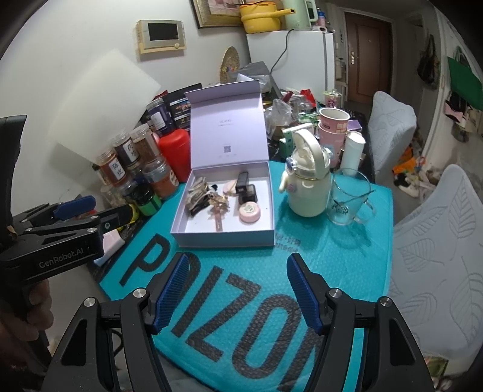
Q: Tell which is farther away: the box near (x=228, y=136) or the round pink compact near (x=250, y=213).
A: box
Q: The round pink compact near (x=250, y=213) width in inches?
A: 1.9
